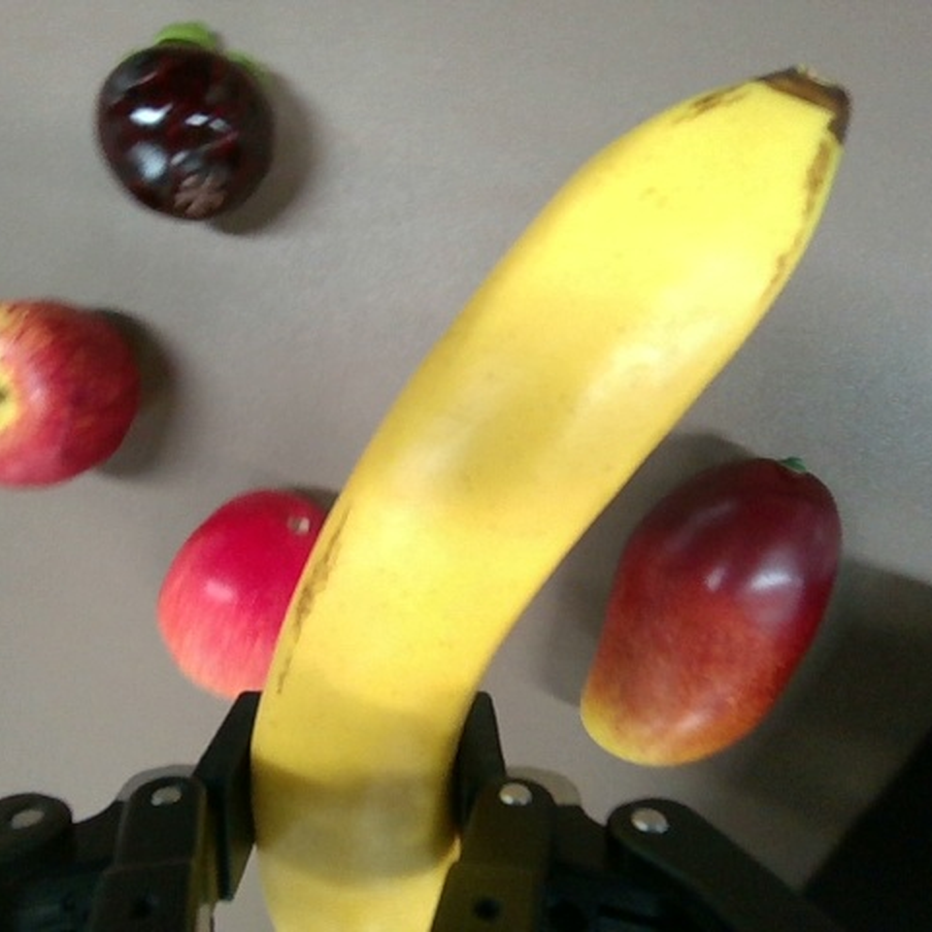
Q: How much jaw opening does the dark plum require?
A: 5.9 centimeters.
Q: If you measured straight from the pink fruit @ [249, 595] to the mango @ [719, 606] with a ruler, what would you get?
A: 15.4 centimeters.
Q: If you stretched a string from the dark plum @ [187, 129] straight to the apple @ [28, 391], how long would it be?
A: 10.8 centimeters.
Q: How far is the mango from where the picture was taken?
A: 23.6 centimeters.
